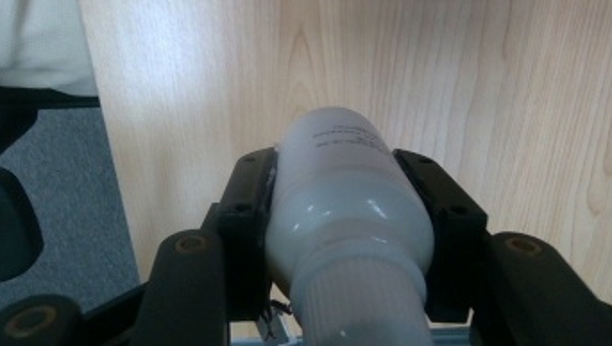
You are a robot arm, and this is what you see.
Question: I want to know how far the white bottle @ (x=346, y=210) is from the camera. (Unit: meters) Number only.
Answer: 0.072

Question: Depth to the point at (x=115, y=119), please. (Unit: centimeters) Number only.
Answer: 24.3

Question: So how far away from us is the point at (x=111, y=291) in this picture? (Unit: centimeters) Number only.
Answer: 103.0

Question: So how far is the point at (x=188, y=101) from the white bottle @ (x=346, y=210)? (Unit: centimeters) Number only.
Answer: 19.5

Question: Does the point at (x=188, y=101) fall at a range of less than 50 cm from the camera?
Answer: Yes.

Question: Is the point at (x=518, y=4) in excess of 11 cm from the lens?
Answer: Yes.

